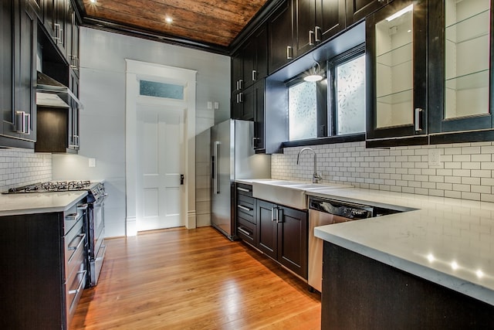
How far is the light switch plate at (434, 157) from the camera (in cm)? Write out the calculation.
Edge pixels: (434, 149), (434, 166)
True span ≈ 13.6 cm
Span in pixels = 166 − 149 = 17 px
Focal length ≈ 250 px
Depth = focal length × true span / span in pixels = 250 × 13.6 / 17 = 200.0 cm
